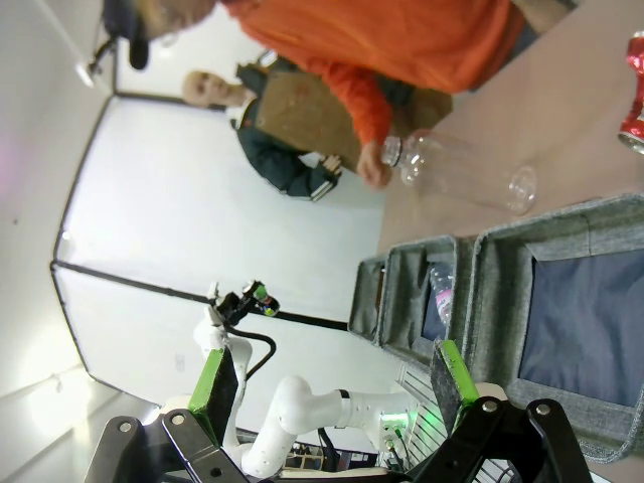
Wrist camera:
| camera range to pixel (170,369) | 1.6 meters |
| pixel (96,345) range from camera | 1.6 meters |
| farther target (pixel (341,282), pixel (515,294)) | pixel (341,282) |
| depth reading for pixel (361,323) | 1.1 meters |
| distance from camera to pixel (280,286) | 1.5 meters |
| Euclidean distance pixel (96,345) to pixel (341,282) | 1.3 meters |
| pixel (320,90) distance from viewpoint | 1.3 meters |
